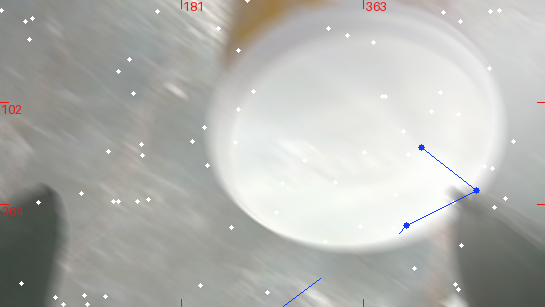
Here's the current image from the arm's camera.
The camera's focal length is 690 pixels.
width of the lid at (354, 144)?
About 2.5 inches
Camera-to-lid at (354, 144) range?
About 6.0 inches
